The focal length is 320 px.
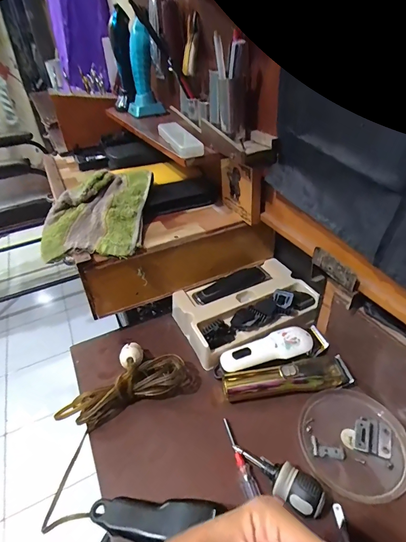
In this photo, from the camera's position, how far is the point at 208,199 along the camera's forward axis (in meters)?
0.619

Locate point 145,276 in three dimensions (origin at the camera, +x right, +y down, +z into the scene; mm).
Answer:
(-95, 10, 520)

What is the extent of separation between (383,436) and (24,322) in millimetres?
1831

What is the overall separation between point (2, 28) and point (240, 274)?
8.281ft

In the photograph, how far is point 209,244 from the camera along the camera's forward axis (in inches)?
21.77

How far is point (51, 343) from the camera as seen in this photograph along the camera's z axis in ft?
5.471

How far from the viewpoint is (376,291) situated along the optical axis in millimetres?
373

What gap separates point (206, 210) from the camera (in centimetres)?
60.1

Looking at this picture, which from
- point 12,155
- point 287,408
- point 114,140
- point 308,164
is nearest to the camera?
point 308,164

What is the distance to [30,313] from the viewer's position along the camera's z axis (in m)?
1.812

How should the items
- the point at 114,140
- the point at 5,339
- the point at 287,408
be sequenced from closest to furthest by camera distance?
the point at 287,408 < the point at 114,140 < the point at 5,339

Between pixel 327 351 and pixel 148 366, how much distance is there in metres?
0.283

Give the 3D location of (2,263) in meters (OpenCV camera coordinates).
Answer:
(-1.337, -0.053, 2.119)

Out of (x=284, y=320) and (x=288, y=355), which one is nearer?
(x=288, y=355)

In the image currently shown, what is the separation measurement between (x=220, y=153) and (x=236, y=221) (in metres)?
0.133

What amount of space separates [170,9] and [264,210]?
1.209ft

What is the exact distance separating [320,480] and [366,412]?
11.7cm

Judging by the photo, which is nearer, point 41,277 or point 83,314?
point 83,314

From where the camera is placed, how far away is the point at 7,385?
1468 millimetres

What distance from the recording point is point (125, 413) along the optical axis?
0.459m

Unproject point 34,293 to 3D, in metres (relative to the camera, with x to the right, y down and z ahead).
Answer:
(-0.952, 0.126, 1.794)

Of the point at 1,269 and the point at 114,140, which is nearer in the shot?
the point at 114,140

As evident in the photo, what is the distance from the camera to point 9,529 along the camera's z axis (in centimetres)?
106.2
